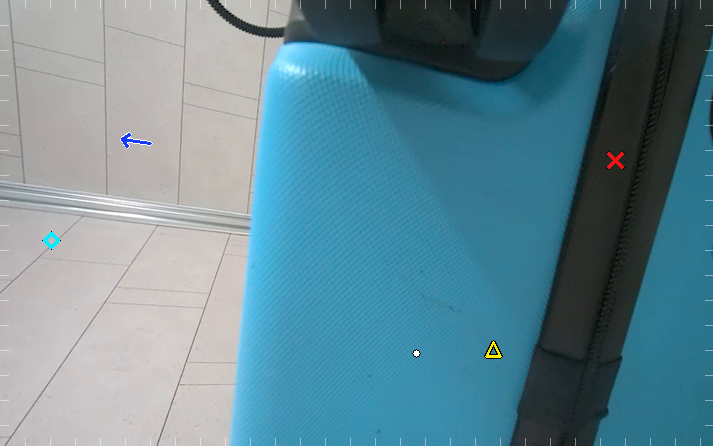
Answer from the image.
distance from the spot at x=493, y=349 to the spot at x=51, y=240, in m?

0.902

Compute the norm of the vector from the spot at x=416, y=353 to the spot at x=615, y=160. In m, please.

0.079

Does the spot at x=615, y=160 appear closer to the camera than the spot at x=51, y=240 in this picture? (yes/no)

yes

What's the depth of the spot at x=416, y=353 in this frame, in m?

0.116

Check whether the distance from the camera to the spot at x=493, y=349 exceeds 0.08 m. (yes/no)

yes

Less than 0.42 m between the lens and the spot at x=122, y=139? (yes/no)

no

